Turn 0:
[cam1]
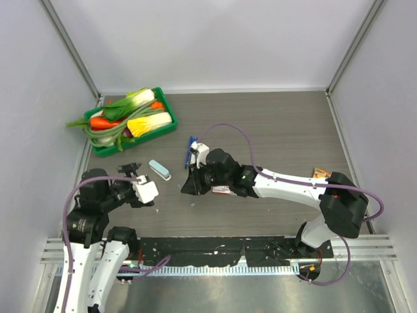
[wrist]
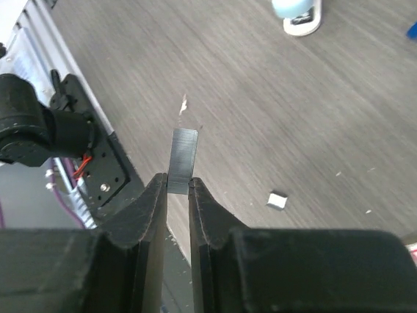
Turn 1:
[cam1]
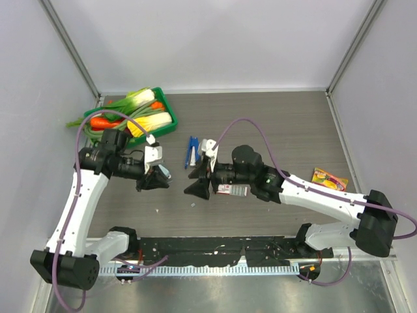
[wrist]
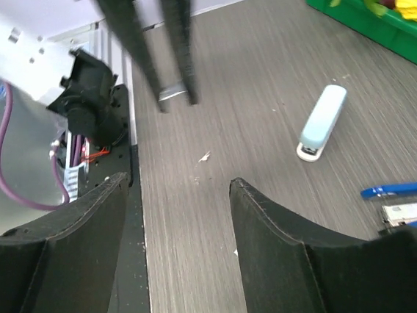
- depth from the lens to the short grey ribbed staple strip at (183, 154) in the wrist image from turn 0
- 5.7 inches.
